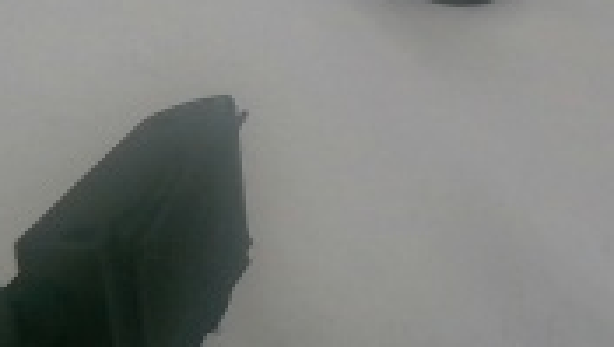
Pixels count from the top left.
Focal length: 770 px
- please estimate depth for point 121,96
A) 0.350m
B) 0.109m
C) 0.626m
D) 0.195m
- D)
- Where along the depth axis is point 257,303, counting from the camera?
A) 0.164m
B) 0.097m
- A)
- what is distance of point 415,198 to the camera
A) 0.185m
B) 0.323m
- A)
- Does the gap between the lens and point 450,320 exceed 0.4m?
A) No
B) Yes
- A)
